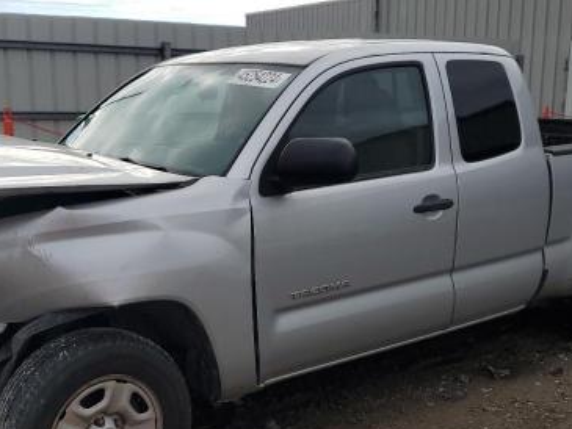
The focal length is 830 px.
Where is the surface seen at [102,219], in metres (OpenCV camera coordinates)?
(-0.67, 0.02, 3.03)

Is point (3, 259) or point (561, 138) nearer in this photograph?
point (3, 259)

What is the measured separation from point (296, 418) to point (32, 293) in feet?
6.06

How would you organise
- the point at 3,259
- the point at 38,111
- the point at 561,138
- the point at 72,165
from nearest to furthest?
the point at 3,259 → the point at 72,165 → the point at 561,138 → the point at 38,111

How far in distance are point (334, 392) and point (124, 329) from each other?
169 centimetres

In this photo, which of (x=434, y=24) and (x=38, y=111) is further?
(x=434, y=24)

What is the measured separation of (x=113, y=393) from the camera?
3037 mm

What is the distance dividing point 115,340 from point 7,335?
1.36ft

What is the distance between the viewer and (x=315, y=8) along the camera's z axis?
88.7ft

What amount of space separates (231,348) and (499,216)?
1.79 meters

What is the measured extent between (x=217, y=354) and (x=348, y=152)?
0.98 metres

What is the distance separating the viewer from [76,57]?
12.4 metres

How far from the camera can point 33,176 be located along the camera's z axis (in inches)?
120

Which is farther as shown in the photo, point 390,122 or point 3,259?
point 390,122

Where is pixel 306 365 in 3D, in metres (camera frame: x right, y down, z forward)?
(0.09, 0.68, 3.71)

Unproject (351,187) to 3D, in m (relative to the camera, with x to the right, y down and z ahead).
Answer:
(0.30, -0.12, 3.80)

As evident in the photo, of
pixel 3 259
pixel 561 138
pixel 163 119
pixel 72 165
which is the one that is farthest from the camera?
pixel 561 138

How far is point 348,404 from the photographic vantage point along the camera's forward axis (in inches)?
174

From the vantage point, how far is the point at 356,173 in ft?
11.9

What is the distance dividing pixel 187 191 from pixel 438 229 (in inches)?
55.7

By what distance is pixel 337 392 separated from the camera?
459cm

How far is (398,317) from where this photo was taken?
4.02 metres

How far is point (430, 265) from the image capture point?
414 cm
